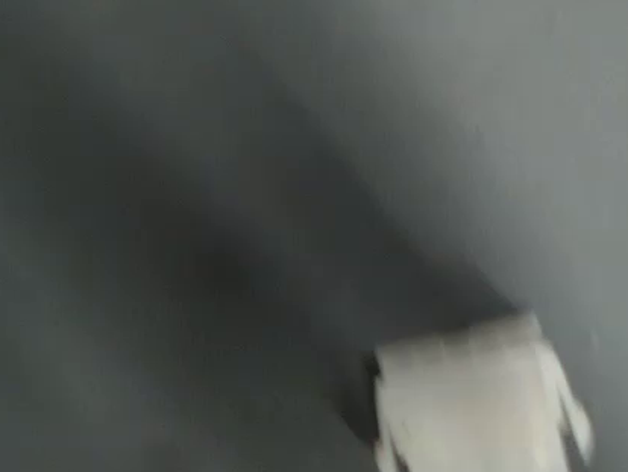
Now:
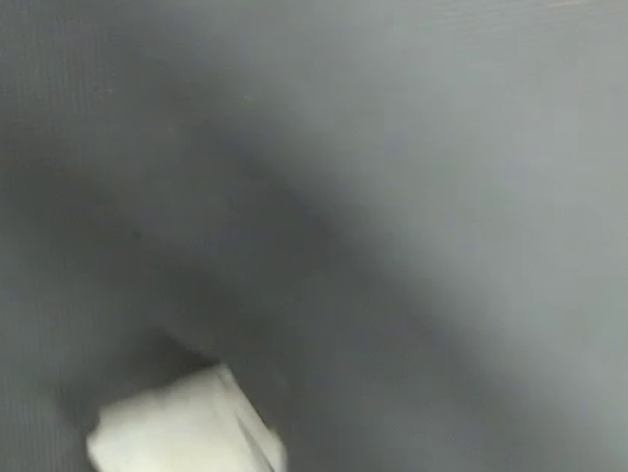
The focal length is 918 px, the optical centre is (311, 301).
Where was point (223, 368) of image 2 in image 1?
[530, 318]
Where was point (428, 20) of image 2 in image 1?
out of view
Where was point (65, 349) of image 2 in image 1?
[355, 273]
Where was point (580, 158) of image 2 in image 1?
out of view
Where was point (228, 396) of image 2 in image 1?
[544, 355]
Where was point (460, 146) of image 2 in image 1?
out of view
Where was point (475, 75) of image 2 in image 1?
out of view
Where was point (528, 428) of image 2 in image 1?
out of view
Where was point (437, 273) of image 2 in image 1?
out of view
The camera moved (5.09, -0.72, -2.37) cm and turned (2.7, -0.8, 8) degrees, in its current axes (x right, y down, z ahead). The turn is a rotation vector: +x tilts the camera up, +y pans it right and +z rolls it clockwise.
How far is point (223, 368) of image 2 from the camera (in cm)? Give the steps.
In image 1: (530, 318)
Lens distortion: small
Corrected for the turn = (530, 318) rotated by (-2.7, 0.8, -8) degrees = (547, 330)
Parallax in x = 547 - 223 = 324 px
Pixels from centre = 547 - 311 = 236 px
Depth = (focal length × move right - pixels from centre × move ahead) / parallax = (918 × 5.09 - 236 × (-2.37)) / 324 = (4672.62 - (-559.32)) / 324 = 5231.94 / 324 = 16.1 cm
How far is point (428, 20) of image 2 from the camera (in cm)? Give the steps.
In image 1: out of view, so can't triangulate
Estimated depth ≈ 13.9 cm
